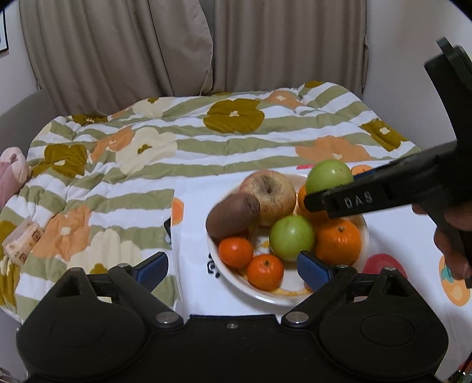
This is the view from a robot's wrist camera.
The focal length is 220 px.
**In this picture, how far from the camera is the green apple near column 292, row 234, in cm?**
22 cm

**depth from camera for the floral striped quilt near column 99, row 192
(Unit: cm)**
67 cm

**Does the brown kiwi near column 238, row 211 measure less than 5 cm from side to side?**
yes

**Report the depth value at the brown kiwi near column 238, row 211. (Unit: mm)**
215 mm

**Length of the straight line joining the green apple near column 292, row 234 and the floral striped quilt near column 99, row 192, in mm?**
698 mm

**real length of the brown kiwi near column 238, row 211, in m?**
0.06 m

